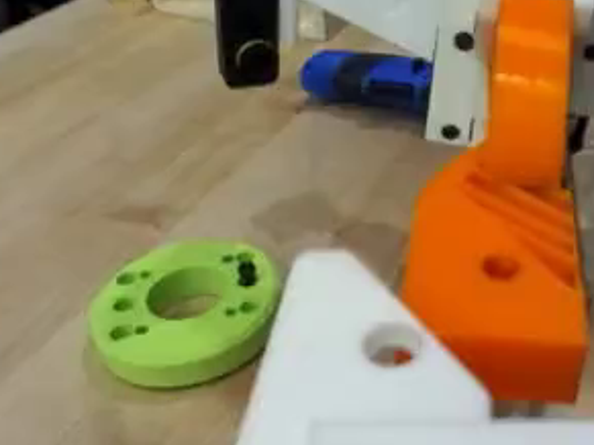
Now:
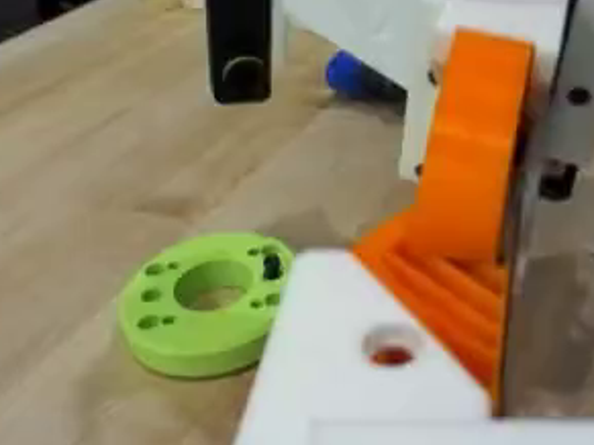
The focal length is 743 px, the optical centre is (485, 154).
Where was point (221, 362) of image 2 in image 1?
[196, 371]
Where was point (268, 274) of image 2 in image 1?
[243, 281]
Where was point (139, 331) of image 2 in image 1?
[111, 342]
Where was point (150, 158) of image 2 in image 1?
[121, 164]
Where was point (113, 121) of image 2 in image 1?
[82, 127]
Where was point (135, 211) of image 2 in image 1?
[106, 219]
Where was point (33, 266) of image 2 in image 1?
[1, 277]
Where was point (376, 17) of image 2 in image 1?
moved
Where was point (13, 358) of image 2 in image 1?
out of view
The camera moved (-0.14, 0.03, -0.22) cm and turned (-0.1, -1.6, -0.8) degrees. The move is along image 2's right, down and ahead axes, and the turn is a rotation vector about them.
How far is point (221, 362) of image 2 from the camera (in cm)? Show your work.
Match in image 1: (196, 371)
Lens distortion: small
Without the rotation = (196, 371) rotated by (0.1, 1.6, 0.8) degrees = (217, 363)
Parallax in x = 217 - 221 = -4 px, too small to triangulate
Depth by eye ≈ 34.1 cm
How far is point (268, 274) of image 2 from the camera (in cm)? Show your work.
Match in image 1: (243, 281)
Lens distortion: small
Without the rotation = (243, 281) rotated by (0.1, 1.6, 0.8) degrees = (264, 275)
Parallax in x = 264 - 268 = -4 px, too small to triangulate
Depth by eye ≈ 38.2 cm
